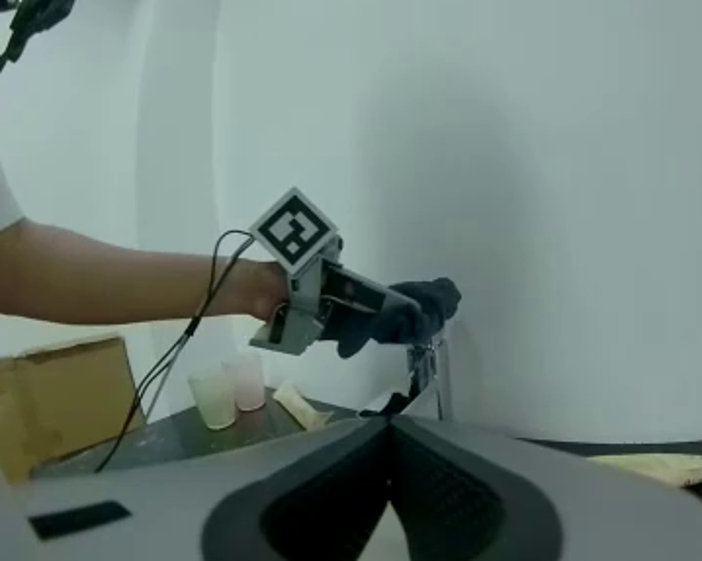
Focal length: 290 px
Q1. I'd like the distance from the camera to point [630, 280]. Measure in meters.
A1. about 0.257m

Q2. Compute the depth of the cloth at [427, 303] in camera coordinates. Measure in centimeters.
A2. about 31.5cm

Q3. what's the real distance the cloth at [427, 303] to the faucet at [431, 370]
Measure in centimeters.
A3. about 8.2cm

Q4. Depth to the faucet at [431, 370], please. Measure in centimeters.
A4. about 32.8cm

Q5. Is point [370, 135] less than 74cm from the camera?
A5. yes

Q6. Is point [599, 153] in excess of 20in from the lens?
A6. no

